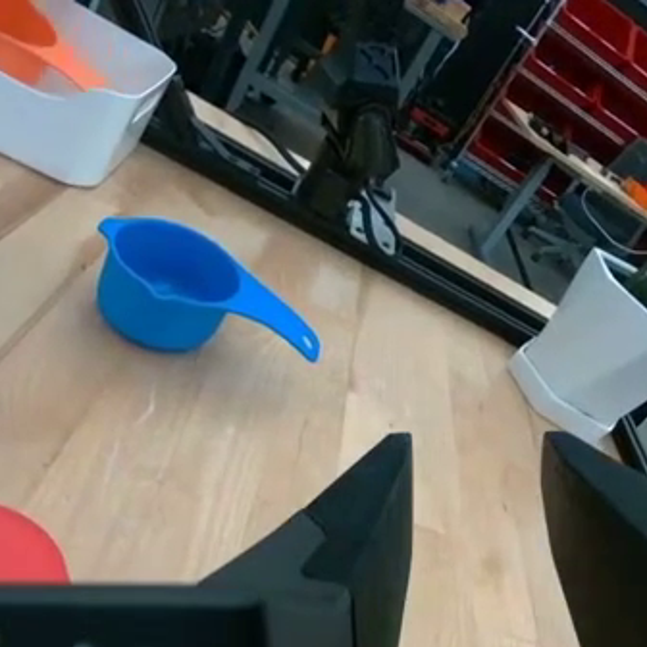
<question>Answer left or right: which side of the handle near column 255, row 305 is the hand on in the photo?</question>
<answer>Right.</answer>
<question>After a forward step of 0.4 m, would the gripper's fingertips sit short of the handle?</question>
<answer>No.</answer>
